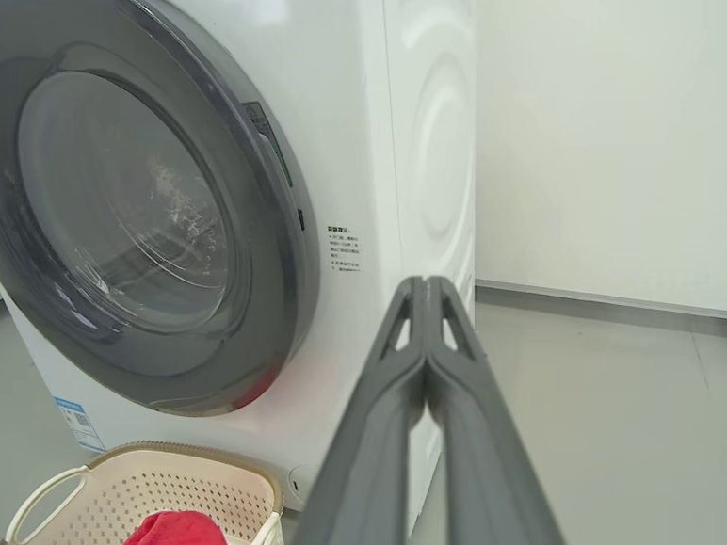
Q: Order pixel column 483, row 139 and pixel column 311, row 97 by distance to the camera: which is closest?
a) pixel column 483, row 139
b) pixel column 311, row 97
A: b) pixel column 311, row 97
Q: I'd like to know the distance between pixel column 434, row 184 and pixel column 369, row 18.
a) 13.2 cm
b) 20.8 cm
c) 32.7 cm
d) 8.4 cm
A: b) 20.8 cm
Q: Find the distance between pixel column 239, row 55 and the camera.
a) 74.6 cm
b) 37.0 cm
A: b) 37.0 cm
Q: Camera-to-pixel column 434, row 184 range?
a) 32.8 cm
b) 51.4 cm
c) 20.9 cm
A: b) 51.4 cm
Q: Can you tell how far pixel column 685, row 495 is from the camera?
a) 57.3 cm
b) 30.6 cm
A: a) 57.3 cm
